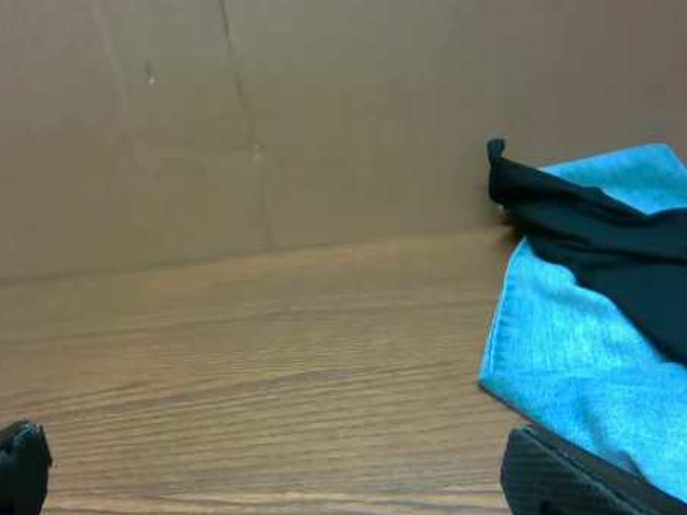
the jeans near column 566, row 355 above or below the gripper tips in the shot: above
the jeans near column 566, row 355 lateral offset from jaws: right by 21.3 cm
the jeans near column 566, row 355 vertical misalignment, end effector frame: down by 13.4 cm
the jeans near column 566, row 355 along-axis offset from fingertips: 22.9 cm
